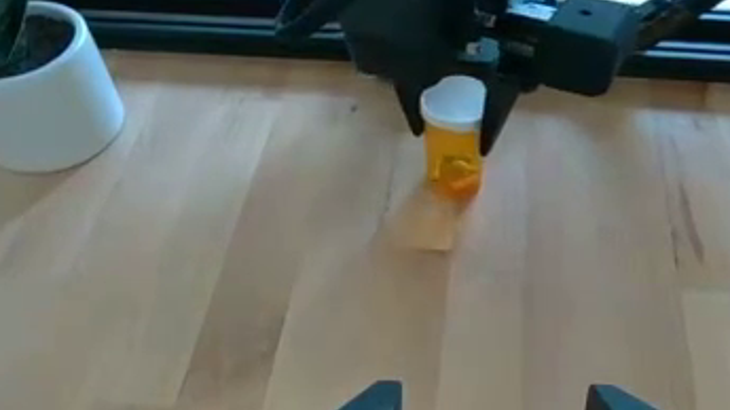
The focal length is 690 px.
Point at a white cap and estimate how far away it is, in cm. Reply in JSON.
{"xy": [453, 100], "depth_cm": 41.4}
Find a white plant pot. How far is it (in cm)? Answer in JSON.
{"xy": [43, 115], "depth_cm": 45.3}
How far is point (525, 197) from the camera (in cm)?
46.9
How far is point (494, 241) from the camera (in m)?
0.446
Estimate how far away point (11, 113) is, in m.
0.444
